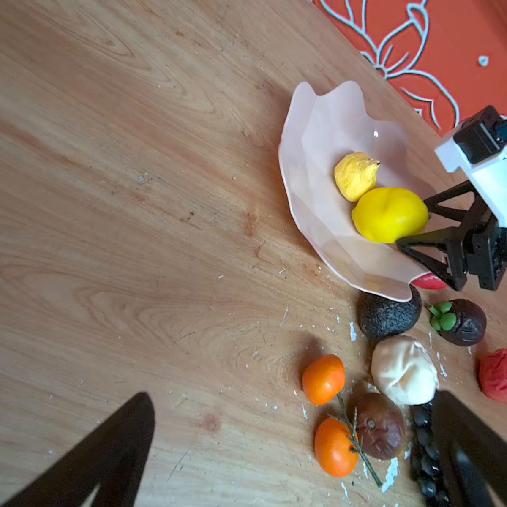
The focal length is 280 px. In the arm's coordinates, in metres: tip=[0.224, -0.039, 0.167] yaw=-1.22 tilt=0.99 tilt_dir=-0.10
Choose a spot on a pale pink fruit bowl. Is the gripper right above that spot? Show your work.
Pale pink fruit bowl: at (300, 132)
Spot straight below the gripper: (176, 384)
Gap right in the image ≈ 0.093 m
Gap up in the image ≈ 0.242 m
Image right, in the arm's axes = (cos(yaw), sin(yaw)) = (cos(-1.22), sin(-1.22)) = (0.344, -0.939)
Image up, in the arm's axes = (-sin(yaw), cos(yaw)) = (0.939, 0.344)
Move = gap right · image right + gap up · image up = 0.093 · (0.344, -0.939) + 0.242 · (0.939, 0.344) = (0.259, -0.004) m
New position = tip + move = (0.224, -0.039) + (0.259, -0.004) = (0.483, -0.043) m
Distance to move = √(0.259² + (-0.004)²) = 0.259 m
Lined up (within 0.02 m)? 0.259 ≥ 0.02, so no
